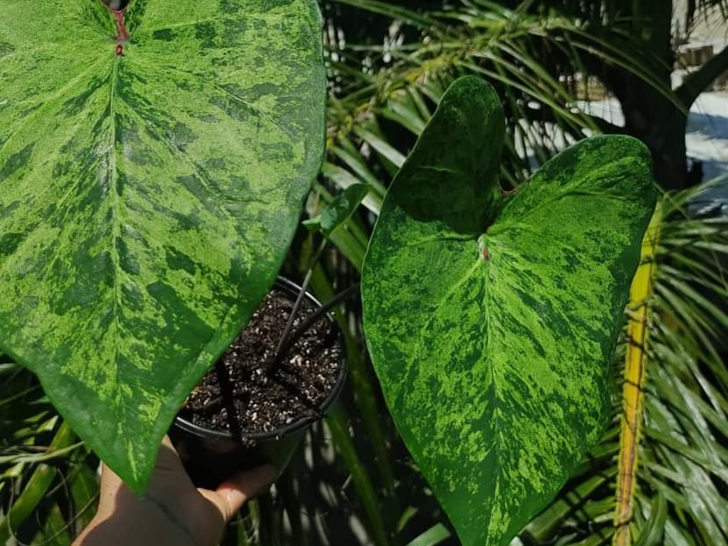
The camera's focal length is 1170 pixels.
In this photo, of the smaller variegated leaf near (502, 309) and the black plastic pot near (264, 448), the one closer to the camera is the smaller variegated leaf.
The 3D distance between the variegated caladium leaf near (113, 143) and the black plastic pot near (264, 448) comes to 285 millimeters.
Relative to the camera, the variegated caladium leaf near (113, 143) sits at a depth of 489 millimeters.
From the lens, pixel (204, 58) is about 505 millimeters away.
